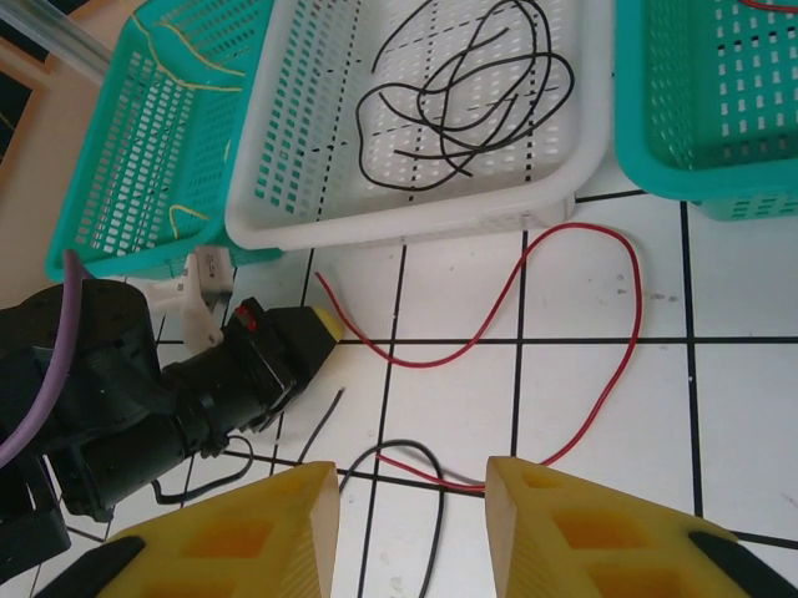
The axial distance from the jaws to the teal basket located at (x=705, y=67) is 28.8cm.
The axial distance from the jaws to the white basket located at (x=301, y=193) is 33.5cm.
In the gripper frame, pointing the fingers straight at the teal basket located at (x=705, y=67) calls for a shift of 19.8cm right and 6.9cm up.
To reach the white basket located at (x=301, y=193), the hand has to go left.
